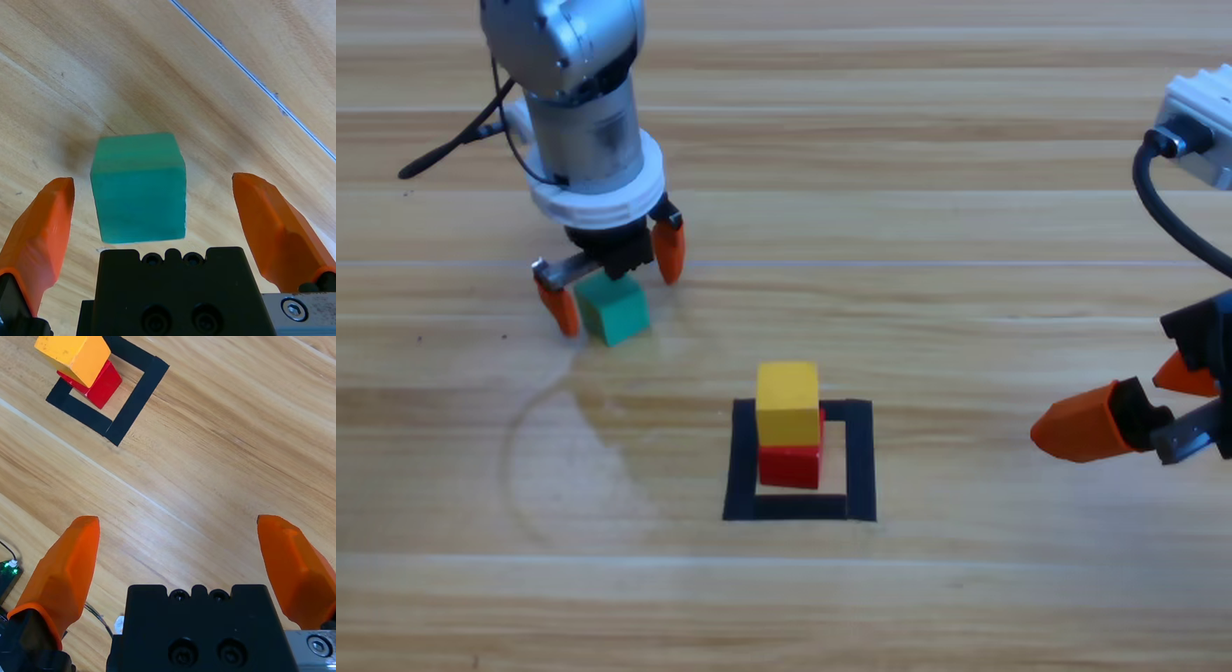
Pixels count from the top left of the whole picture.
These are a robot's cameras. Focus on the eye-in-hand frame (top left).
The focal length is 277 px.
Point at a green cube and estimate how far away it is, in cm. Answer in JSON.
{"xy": [140, 187], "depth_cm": 11.7}
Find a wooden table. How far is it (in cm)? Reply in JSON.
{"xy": [19, 84], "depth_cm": 13.5}
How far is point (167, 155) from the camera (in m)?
0.122
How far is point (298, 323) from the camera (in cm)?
6.8
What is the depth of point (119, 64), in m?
0.131
